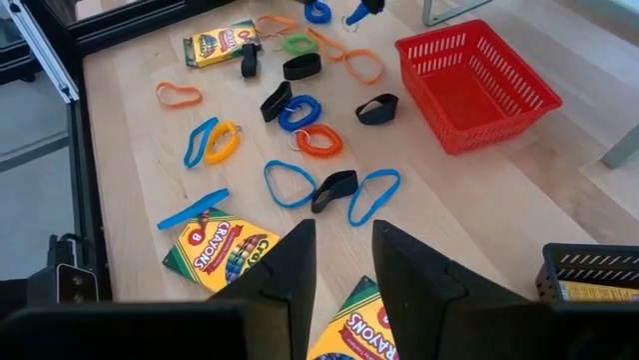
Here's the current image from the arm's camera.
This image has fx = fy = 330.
From the camera's view, is the gripper positioned to the right of the yellow cardboard crayon box at pixel 223,244? yes
Does the orange coil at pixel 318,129 lie within 58 cm of the gripper's fingertips in a direct line? yes
In the camera view, which horizontal direction from the black basket at pixel 593,264 is the gripper in? left
To reach the black basket at pixel 593,264, does the gripper need to move down or up in the image? down
